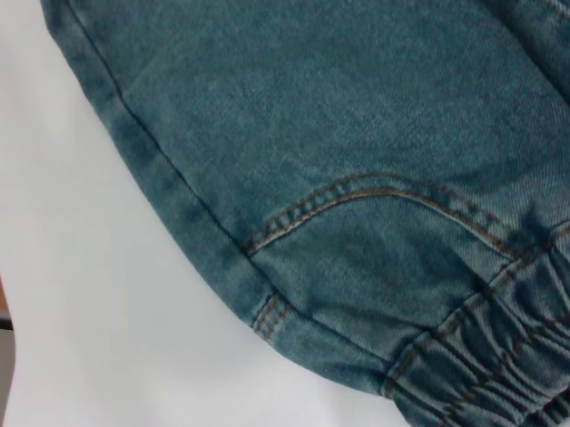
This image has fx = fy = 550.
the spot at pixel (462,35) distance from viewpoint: 236 millimetres.
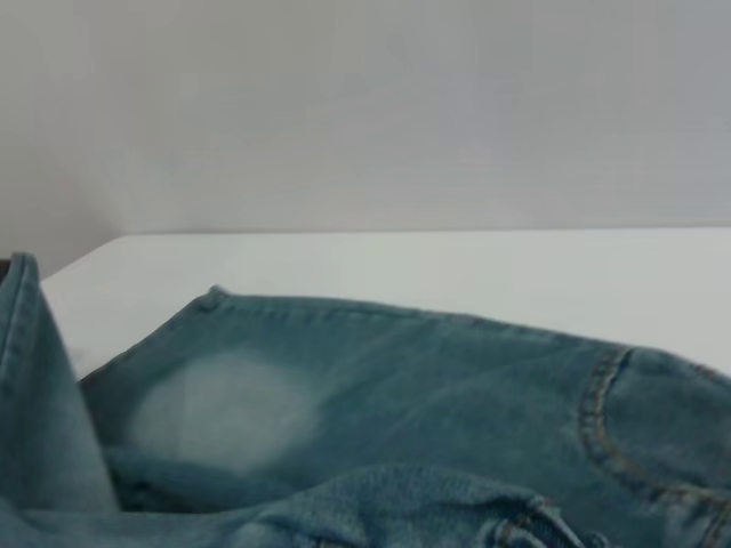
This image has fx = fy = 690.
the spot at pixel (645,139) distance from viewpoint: 401 millimetres.
